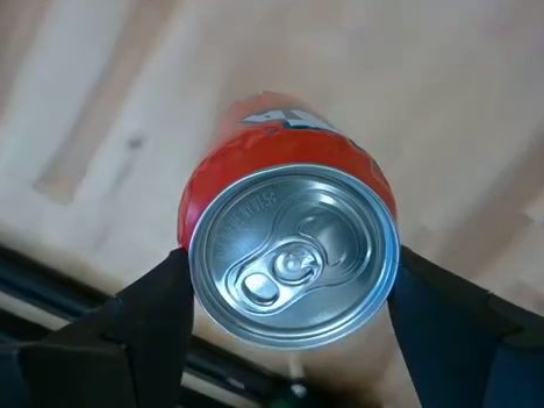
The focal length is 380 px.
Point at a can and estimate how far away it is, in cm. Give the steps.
Location: (288, 231)
Edge pixels: (190, 177), (392, 283)
Size in pixels = sqrt((392 - 190)^2 + (283 - 177)^2) = 228 px
True size ≈ 5.8 cm
Depth = focal length * true size / size in pixels = 380 * 5.8 / 228 = 9.7 cm
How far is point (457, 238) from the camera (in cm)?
26.9
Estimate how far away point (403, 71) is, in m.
0.219
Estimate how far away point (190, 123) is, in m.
0.227
